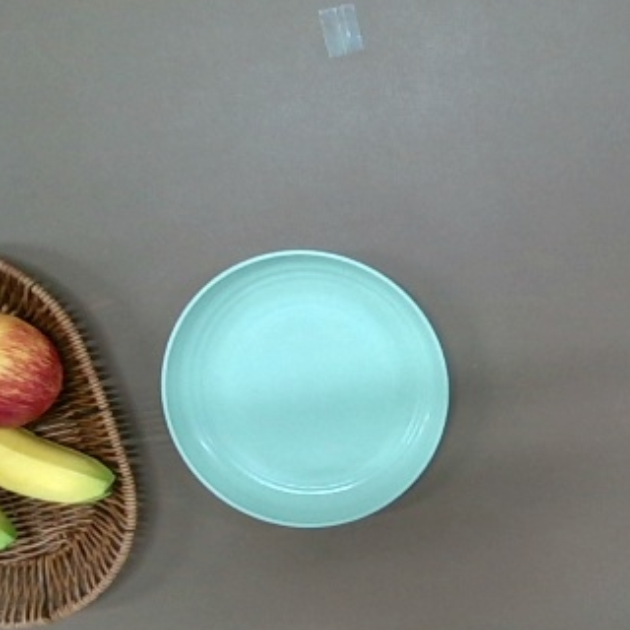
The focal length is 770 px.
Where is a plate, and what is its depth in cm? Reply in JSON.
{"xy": [304, 371], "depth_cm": 54.7}
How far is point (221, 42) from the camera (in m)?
0.500
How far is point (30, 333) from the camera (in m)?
0.493
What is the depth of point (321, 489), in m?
0.562
